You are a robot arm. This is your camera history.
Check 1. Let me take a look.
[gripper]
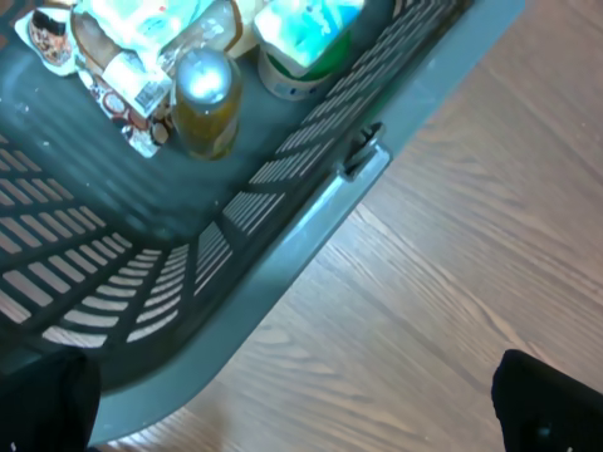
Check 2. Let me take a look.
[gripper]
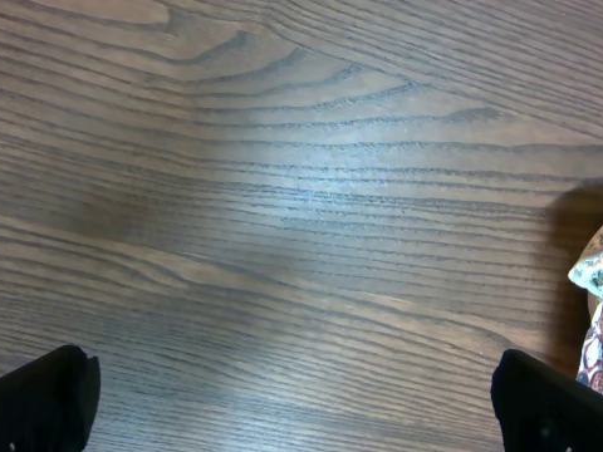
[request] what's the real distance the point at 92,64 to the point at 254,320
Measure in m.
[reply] Approximately 0.157m.
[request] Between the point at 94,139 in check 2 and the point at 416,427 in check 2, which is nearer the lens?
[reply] The point at 94,139 in check 2.
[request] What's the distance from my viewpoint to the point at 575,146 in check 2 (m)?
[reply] Approximately 0.247m.
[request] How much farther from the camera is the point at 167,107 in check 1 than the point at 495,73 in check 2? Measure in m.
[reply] 0.117m.
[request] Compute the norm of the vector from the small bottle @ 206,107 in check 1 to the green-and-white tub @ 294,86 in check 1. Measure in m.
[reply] Approximately 0.135m.
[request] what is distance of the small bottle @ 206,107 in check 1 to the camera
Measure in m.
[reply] Approximately 0.230m.
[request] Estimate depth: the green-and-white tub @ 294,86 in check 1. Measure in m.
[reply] Approximately 0.346m.
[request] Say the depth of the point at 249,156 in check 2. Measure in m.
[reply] Approximately 0.216m.
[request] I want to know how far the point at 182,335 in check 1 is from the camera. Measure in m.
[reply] Approximately 0.148m.
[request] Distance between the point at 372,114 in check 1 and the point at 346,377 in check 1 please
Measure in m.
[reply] Approximately 0.352m.
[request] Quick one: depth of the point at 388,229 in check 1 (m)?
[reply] Approximately 0.451m.
